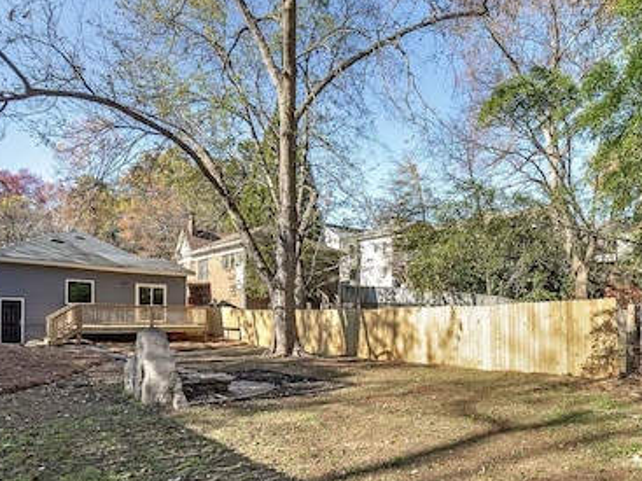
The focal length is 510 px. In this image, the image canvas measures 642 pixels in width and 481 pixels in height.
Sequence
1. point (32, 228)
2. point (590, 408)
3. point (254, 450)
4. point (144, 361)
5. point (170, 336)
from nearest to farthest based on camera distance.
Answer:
point (254, 450) → point (590, 408) → point (144, 361) → point (170, 336) → point (32, 228)

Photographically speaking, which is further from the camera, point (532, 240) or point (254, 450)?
point (532, 240)

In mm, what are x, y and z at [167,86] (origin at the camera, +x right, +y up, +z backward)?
(-3407, 3438, -12164)

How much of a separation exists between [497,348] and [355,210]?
24.4 ft

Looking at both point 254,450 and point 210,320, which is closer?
point 254,450

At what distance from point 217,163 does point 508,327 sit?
322 inches

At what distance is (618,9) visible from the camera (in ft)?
19.8

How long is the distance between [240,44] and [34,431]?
421 inches

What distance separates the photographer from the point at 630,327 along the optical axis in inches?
280

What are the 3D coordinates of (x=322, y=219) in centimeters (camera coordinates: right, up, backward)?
(13, 67, -1735)

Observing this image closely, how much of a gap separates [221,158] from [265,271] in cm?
374

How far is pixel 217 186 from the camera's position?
11922mm

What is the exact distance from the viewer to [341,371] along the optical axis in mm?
9613

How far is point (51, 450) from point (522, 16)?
1153 cm

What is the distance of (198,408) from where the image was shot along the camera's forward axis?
6158 mm

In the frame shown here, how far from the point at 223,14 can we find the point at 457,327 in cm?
936

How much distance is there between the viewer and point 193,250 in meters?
27.8

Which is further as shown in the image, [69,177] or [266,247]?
[266,247]

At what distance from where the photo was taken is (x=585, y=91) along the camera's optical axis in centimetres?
710

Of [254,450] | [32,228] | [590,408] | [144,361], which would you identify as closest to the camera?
[254,450]

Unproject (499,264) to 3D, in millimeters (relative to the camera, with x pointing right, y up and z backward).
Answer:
(4382, -611, -12146)

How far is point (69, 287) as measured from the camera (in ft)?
59.5

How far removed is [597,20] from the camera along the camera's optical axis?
10076 mm
